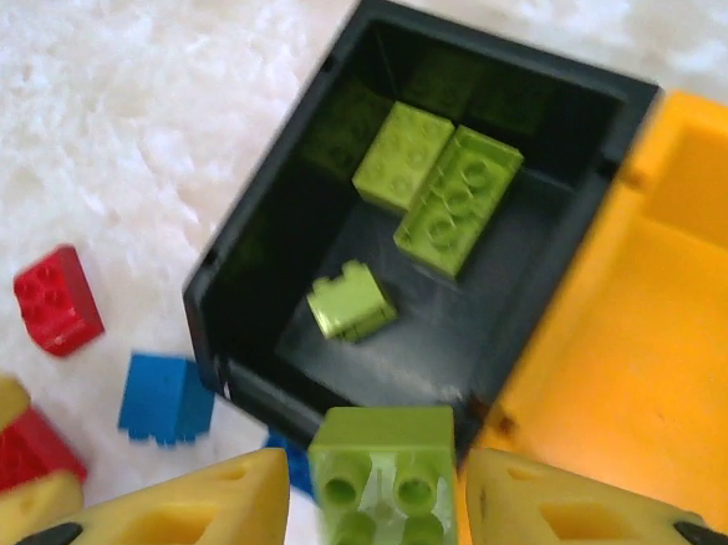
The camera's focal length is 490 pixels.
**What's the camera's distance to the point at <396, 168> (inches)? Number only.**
9.4

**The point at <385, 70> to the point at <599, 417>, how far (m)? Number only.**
0.180

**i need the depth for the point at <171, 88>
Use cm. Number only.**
31.8

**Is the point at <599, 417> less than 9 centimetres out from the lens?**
nope

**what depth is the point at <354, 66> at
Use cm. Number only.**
20.1

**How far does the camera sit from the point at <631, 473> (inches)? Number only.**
7.9

